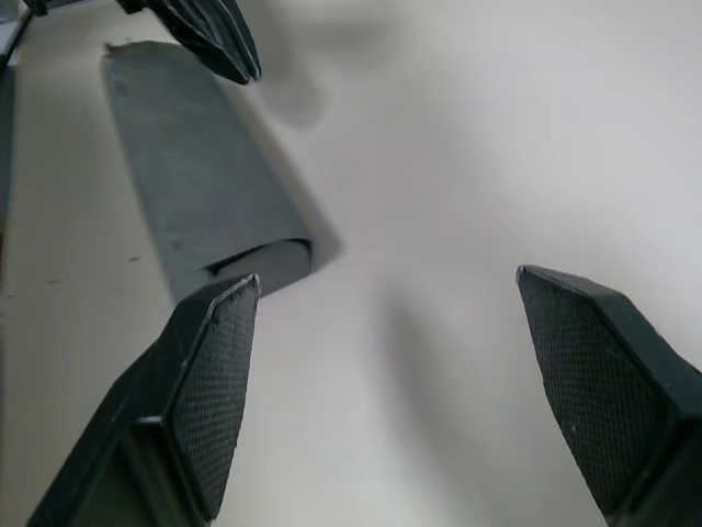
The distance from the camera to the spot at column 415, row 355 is 17.0 cm.
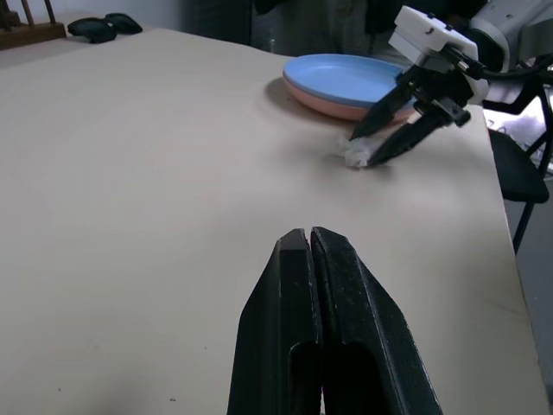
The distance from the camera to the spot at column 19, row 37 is 51.3 cm.
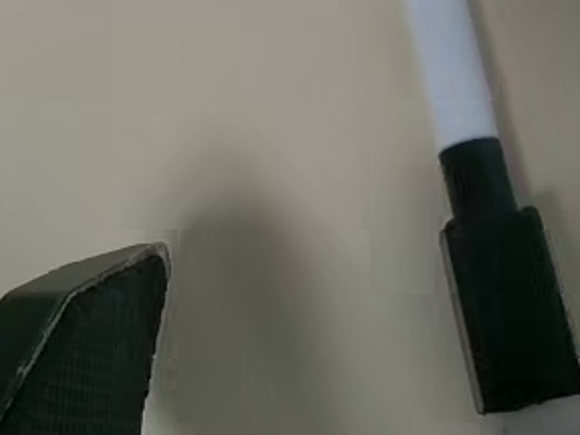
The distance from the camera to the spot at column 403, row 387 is 10.6 cm.
